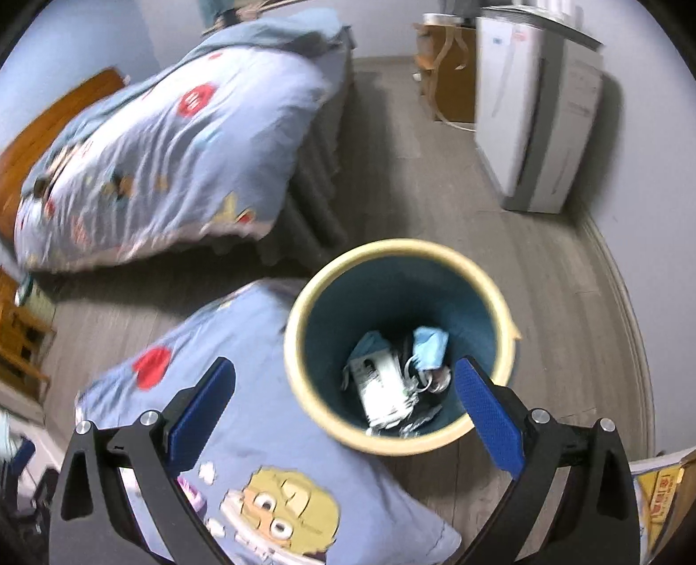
(1) Ranking the wooden cabinet seen at 450,71 and the blue face mask seen at 430,346 by distance from the camera, which comes out farther? Use a full sentence.
Solution: In terms of distance to the camera, between the wooden cabinet seen at 450,71 and the blue face mask seen at 430,346 the larger belongs to the wooden cabinet.
(2) i need the depth for the round bin seen at 398,350
I need it in mm. Use a full sentence.
Solution: The round bin seen at 398,350 appears at a camera distance of 478 mm.
(3) Does the point at 269,320 fall at a range of less than 200 mm from the camera?
Solution: No
(4) In this picture, how far from the camera is the point at 392,379? I need it in mm. Use a full sentence.
Solution: The point at 392,379 appears at a camera distance of 430 mm.
(5) Say the depth of the point at 269,80. I need it in mm. Use a full sentence.
Solution: The point at 269,80 has a depth from the camera of 312 mm.
(6) Give me the direct distance from the point at 269,80 to the point at 195,231. I need it in mm. Use a full sentence.
Solution: Going straight from the point at 269,80 to the point at 195,231 covers 267 mm.
